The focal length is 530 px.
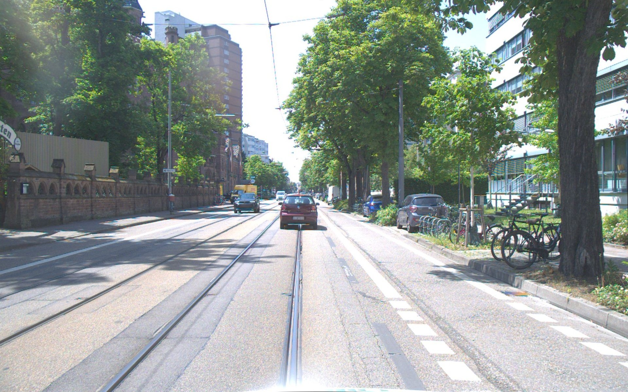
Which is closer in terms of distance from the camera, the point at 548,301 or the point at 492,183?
the point at 548,301

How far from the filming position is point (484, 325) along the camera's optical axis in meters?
6.41

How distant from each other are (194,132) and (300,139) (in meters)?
10.7

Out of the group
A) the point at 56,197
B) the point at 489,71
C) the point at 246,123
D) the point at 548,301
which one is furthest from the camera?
the point at 246,123

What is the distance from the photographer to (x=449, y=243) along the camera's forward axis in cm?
1515

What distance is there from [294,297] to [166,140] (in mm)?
43957

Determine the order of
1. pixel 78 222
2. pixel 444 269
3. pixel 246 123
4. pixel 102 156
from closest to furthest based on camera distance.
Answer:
pixel 444 269
pixel 78 222
pixel 102 156
pixel 246 123

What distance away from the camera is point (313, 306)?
7.39m

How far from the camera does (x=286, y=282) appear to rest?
9179 millimetres

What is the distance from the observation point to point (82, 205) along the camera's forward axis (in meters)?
26.8

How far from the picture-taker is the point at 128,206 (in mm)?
33817

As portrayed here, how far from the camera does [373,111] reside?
91.5 ft

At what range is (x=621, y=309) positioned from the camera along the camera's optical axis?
6.86 metres

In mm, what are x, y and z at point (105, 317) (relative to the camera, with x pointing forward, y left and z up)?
(6704, 2711, -1510)

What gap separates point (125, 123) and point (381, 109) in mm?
18492

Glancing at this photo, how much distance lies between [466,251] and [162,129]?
1591 inches

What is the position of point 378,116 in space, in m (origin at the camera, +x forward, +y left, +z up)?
(27.40, -3.06, 3.76)

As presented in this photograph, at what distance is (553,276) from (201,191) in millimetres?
52677

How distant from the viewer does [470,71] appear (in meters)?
14.9

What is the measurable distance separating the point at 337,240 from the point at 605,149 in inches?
689

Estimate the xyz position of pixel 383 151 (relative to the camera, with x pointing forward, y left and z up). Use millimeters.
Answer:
(30072, -3663, 2262)

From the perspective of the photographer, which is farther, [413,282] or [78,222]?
[78,222]

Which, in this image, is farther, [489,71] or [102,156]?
[102,156]
